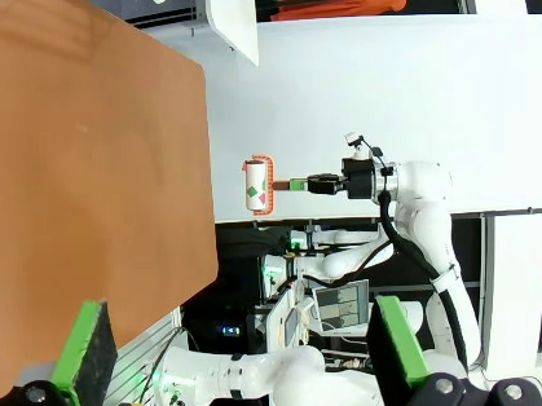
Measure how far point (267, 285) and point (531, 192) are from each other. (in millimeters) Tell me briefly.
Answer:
The vector from point (267, 285) to point (531, 192) has a length of 1309 millimeters.
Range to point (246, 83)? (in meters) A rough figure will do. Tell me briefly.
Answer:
From the lens, point (246, 83) is about 1.98 meters away.
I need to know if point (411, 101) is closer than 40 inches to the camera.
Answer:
no
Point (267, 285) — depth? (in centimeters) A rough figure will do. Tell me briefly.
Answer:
The range from the camera to point (267, 285) is 229 centimeters.
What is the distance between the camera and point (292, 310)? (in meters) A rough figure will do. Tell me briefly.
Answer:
The distance between the lens and point (292, 310) is 2.73 meters.
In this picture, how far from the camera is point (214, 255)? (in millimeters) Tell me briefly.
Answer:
Point (214, 255) has a depth from the camera of 1256 millimeters.
